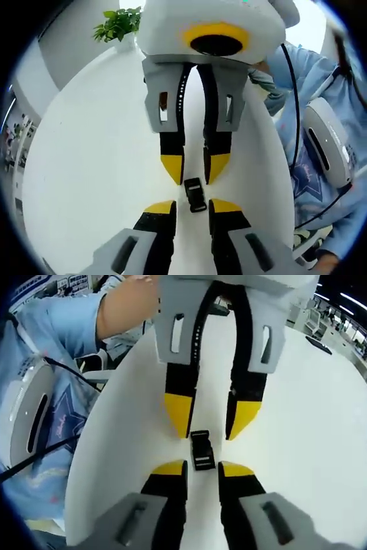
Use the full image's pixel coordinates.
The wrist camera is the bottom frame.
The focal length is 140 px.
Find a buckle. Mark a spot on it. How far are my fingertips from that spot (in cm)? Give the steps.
Where the fingertips would meet: pixel (215, 458), depth ≈ 12.8 cm
Buckle: pixel (201, 449), depth ≈ 12.7 cm
Forward = object depth − fingertip depth = 12.7 − 12.8 = -0.1 cm
Right of the fingertips ≈ -1.3 cm
Down from the fingertips ≈ -0.9 cm
Straight-line distance = √(forward² + right² + down²) = √((-0.1)² + (-1.3)² + (-0.9)²) = 1.6 cm
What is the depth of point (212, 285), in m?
0.06
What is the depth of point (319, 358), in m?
0.32
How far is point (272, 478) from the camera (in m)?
0.12
